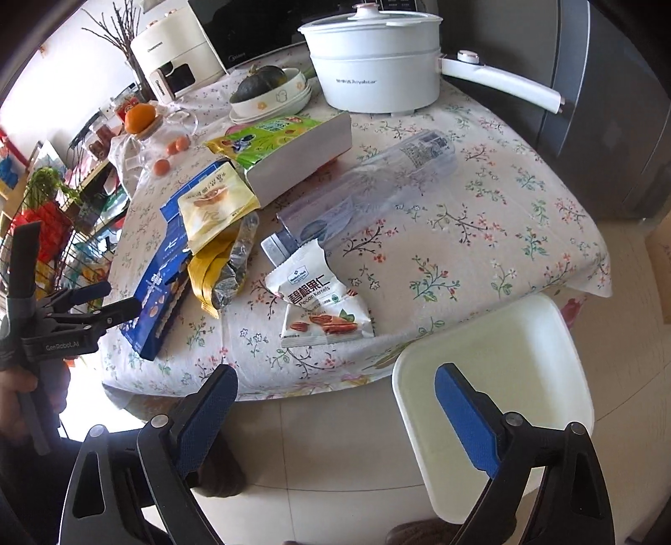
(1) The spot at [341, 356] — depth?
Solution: Roughly 224 millimeters from the viewpoint.
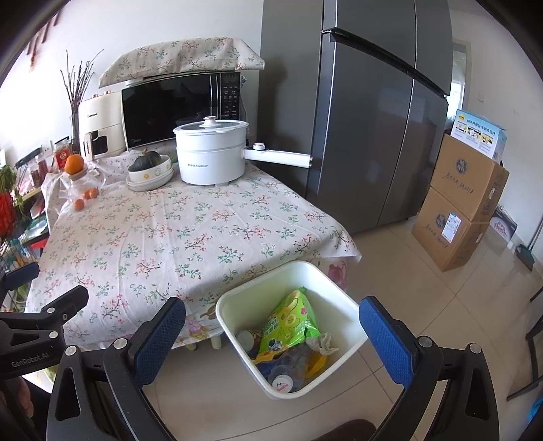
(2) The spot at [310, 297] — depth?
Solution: Roughly 462 millimeters from the viewpoint.
